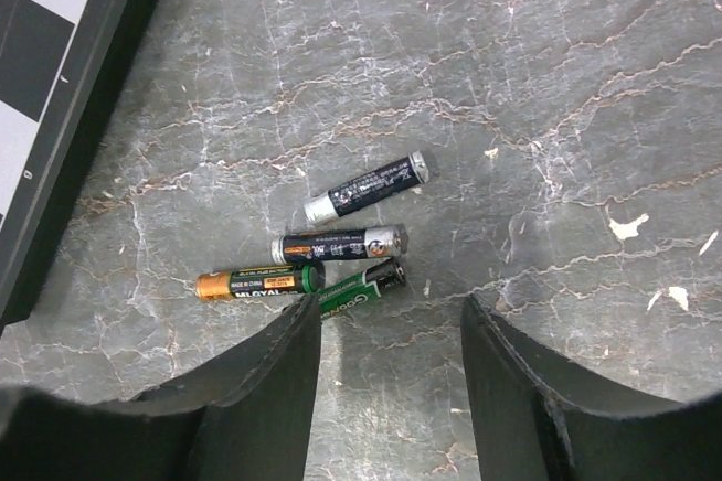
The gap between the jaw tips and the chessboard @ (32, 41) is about 14.9 centimeters.
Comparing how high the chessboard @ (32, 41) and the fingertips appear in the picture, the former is higher.
